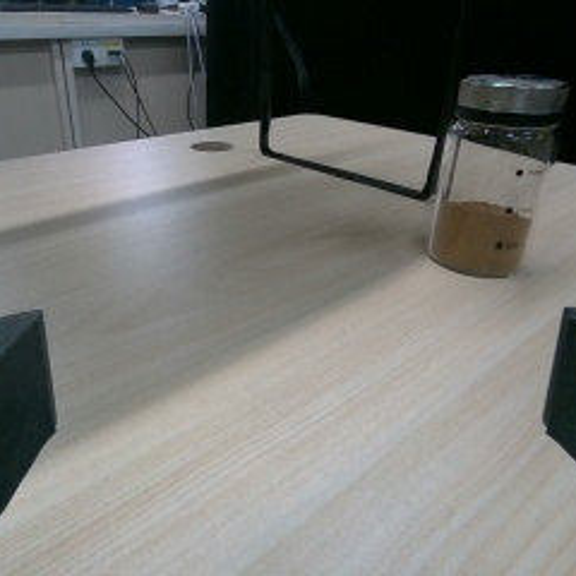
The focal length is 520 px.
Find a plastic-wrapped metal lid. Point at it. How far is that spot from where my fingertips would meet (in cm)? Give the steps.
Where the fingertips would meet: at (300, 322), depth: about 11.4 cm
Plastic-wrapped metal lid: at (505, 94), depth: about 26.8 cm
Ahead = object depth - fingertip depth = 26.8 - 11.4 = 15.4 cm
Right of the fingertips: about 11.9 cm
Down from the fingertips: about -10.8 cm
Total distance = sqrt(ahead^2 + right^2 + down^2) = sqrt(15.4^2 + 11.9^2 + (-10.8)^2) = 22.3 cm
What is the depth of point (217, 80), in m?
1.569
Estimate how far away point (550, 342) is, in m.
0.251
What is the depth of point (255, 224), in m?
0.381
